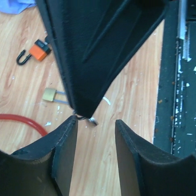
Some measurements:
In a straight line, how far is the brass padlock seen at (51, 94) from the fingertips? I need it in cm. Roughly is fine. 27 centimetres.
